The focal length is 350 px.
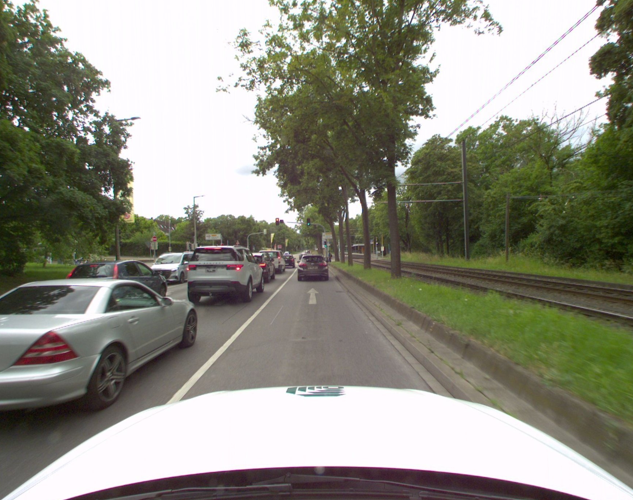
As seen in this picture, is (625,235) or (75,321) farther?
(625,235)

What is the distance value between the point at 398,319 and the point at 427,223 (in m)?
36.4

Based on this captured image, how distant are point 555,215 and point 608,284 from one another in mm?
12449

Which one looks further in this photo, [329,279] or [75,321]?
[329,279]

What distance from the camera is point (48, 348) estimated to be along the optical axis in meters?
2.97

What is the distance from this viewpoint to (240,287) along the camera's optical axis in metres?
10.9

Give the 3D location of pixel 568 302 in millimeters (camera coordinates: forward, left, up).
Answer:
(10030, -7060, -1473)

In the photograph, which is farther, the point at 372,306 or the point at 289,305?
the point at 289,305

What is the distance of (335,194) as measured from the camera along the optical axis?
32305 mm

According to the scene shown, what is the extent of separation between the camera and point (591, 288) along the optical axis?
1311cm

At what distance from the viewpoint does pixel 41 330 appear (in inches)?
118

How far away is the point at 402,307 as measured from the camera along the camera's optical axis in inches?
306

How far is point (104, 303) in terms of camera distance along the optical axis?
12.5 ft

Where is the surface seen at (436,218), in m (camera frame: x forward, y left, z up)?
(39.58, -13.30, 3.49)

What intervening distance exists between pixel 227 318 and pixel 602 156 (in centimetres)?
1970

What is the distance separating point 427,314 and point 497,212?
28466 mm

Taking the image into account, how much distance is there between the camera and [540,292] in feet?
40.7

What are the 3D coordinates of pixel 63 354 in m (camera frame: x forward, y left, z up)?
(3.14, 2.30, -0.93)

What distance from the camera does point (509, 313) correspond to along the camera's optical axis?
4869 mm

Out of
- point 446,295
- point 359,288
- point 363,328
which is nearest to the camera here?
point 363,328

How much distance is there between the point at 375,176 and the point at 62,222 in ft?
53.7

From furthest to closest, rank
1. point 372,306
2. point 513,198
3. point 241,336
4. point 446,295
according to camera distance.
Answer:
point 513,198 → point 372,306 → point 446,295 → point 241,336

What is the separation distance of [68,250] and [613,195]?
40.5 metres
